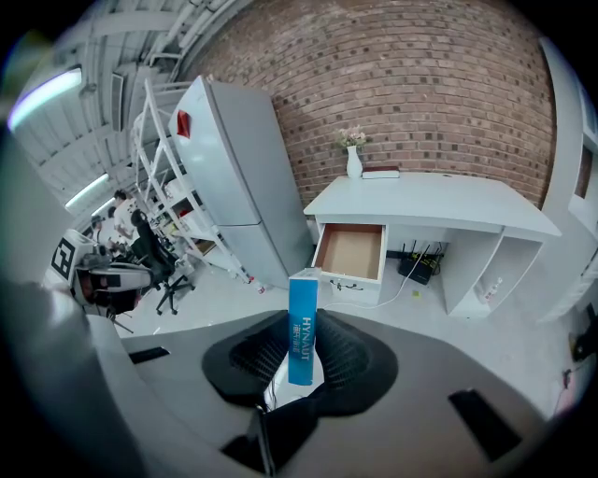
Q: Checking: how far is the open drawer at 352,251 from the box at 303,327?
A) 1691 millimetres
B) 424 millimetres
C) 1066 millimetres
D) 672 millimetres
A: D
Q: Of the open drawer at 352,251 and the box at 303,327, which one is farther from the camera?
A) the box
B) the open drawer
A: B
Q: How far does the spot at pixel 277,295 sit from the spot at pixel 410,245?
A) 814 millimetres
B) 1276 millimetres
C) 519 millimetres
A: B
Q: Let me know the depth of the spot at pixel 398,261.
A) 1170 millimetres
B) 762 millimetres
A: A
